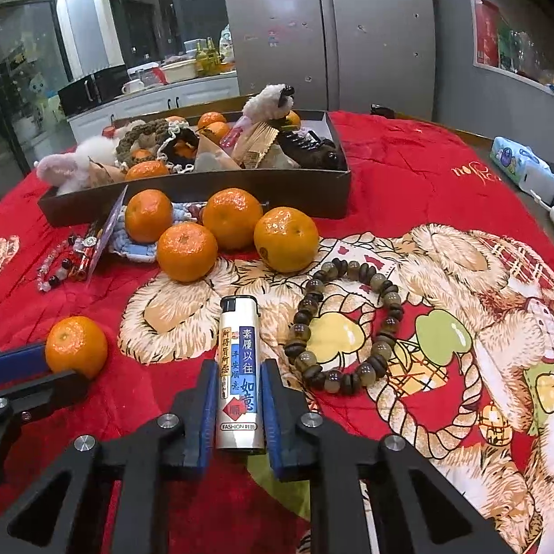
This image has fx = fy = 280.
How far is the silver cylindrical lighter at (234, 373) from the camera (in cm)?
11.9
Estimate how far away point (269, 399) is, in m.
0.095
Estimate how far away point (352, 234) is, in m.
0.183
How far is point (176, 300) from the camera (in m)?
0.163
